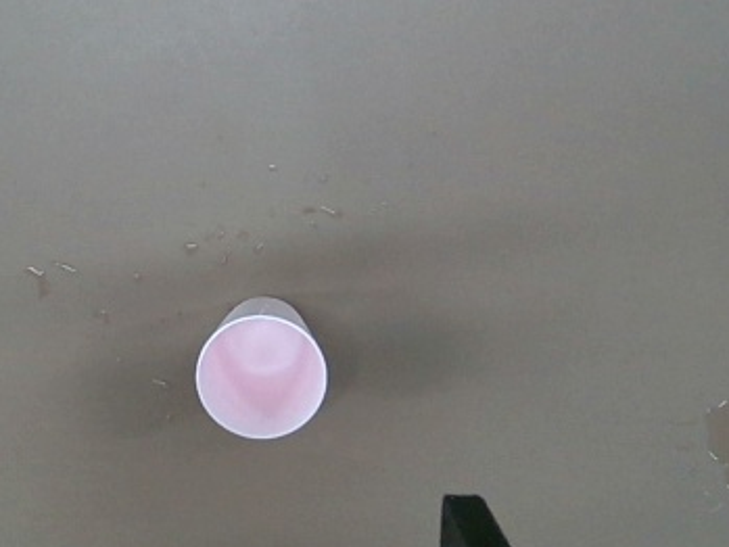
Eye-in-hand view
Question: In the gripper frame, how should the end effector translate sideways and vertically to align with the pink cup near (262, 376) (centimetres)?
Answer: right by 1 and down by 9

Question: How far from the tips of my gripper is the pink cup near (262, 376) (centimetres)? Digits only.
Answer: 39

